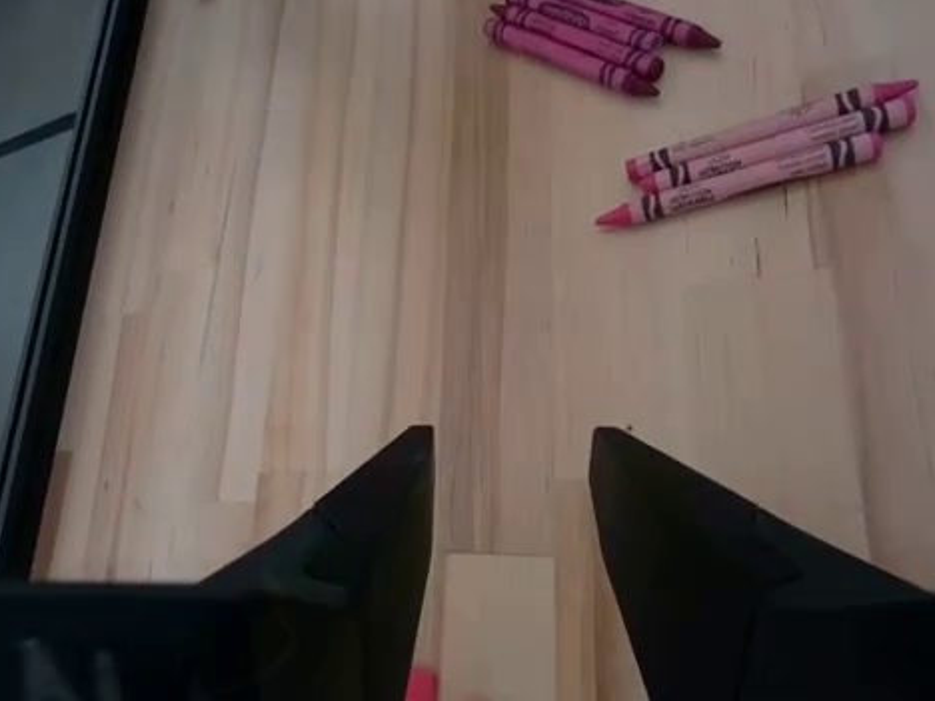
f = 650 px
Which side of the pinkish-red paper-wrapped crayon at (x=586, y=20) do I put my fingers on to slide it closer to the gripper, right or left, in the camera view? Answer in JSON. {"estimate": "right"}
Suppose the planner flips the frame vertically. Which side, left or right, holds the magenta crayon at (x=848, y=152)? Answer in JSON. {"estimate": "right"}
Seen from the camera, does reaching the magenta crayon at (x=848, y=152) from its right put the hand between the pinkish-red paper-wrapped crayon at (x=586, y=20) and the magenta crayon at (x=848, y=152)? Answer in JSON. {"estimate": "no"}
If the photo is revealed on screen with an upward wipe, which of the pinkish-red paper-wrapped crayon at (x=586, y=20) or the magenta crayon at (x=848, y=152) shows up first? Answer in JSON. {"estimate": "the magenta crayon"}
